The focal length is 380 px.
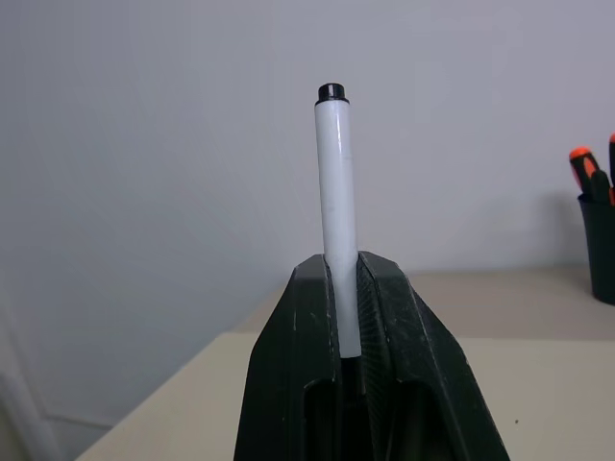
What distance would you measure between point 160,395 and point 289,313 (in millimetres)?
422

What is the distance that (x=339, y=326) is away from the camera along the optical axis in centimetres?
9.2

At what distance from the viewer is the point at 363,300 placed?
3.20 inches

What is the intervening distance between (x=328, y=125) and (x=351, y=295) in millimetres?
43

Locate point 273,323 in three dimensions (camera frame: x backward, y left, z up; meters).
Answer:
(-0.070, 0.006, -0.017)

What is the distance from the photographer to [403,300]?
71 mm

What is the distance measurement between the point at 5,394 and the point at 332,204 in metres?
1.202

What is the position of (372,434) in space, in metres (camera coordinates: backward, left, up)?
(-0.069, -0.012, -0.037)

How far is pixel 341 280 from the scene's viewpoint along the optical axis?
92 mm

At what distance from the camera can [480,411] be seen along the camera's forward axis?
0.183ft

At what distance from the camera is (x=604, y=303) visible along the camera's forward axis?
42.2 cm

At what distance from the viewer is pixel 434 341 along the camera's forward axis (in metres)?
0.064

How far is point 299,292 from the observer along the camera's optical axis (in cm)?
7.6

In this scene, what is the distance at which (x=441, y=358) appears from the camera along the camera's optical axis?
6.1 cm

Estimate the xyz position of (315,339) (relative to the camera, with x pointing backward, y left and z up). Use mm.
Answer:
(-65, -1, -18)
